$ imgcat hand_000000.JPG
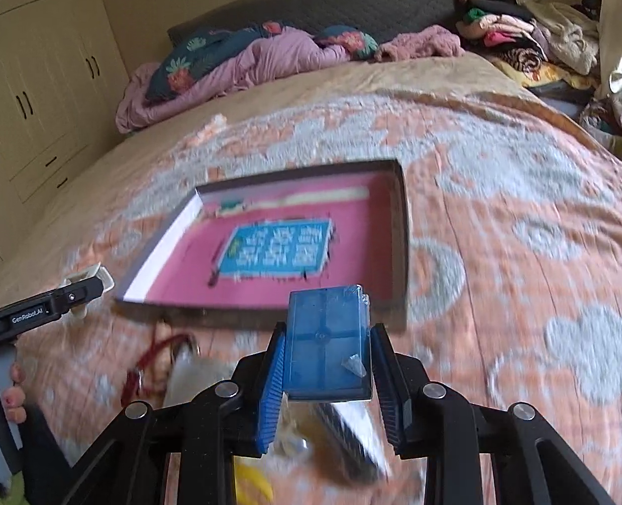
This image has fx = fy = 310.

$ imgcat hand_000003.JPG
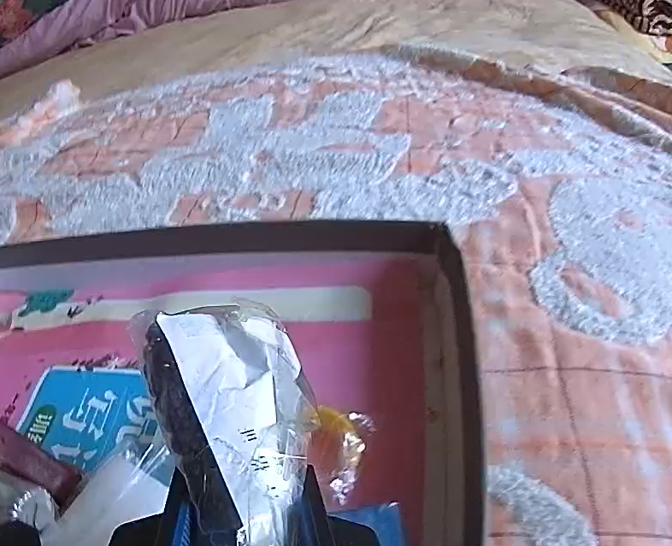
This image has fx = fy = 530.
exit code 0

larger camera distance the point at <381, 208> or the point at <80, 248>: point at <381, 208>
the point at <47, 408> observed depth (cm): 21.8
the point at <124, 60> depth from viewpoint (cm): 95.1
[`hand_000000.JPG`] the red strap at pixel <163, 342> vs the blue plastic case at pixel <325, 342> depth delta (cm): 13.0
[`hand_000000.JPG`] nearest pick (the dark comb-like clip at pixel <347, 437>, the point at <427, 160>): dark comb-like clip at pixel <347, 437>
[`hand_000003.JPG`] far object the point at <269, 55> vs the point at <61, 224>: point at <269, 55>
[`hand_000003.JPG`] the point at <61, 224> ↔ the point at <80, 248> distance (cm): 10.9
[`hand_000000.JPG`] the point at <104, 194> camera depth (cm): 73.4
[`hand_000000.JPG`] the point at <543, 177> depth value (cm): 31.9
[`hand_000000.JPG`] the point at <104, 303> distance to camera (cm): 33.9
